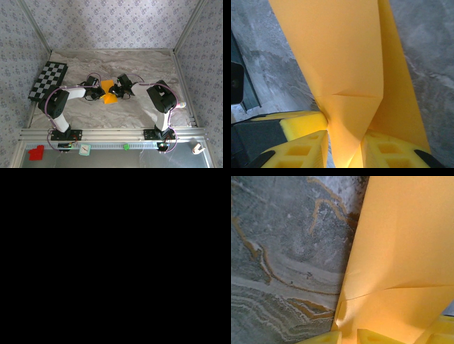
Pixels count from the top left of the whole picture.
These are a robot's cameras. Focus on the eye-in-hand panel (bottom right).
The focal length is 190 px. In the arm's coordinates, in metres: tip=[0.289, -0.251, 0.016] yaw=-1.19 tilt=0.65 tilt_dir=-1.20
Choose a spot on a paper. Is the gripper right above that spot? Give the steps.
Paper: at (413, 235)
Going straight down, the gripper lands at: (346, 338)
Gap right in the picture ≈ 0.043 m
Gap up in the picture ≈ 0.045 m
Picture right, in the arm's axes = (cos(yaw), sin(yaw)) = (cos(-1.19), sin(-1.19)) = (0.372, -0.928)
Picture up, in the arm's axes = (-sin(yaw), cos(yaw)) = (0.928, 0.372)
Move = gap right * picture right + gap up * picture up = 0.043 * (0.372, -0.928) + 0.045 * (0.928, 0.372) = (0.058, -0.023) m
Target = tip + move = (0.289, -0.251) + (0.058, -0.023) = (0.347, -0.274) m
Length of the move = sqrt(0.058^2 + (-0.023)^2) = 0.062 m
Lined up (within 0.02 m)? 0.062 >= 0.02, so no
